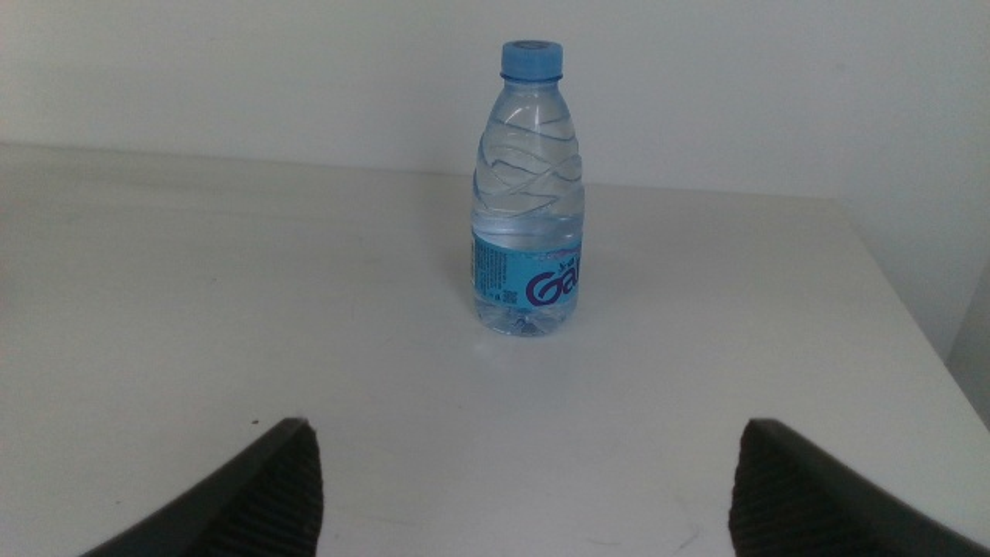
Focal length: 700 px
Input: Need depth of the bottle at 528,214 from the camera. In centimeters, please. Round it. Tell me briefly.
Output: The depth of the bottle at 528,214 is 38 centimeters.
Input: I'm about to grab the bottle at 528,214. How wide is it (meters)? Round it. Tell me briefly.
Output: The physical width of the bottle at 528,214 comes out to 0.06 meters.
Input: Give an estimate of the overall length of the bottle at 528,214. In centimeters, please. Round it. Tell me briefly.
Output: The object referred to as the bottle at 528,214 is roughly 17 centimeters long.
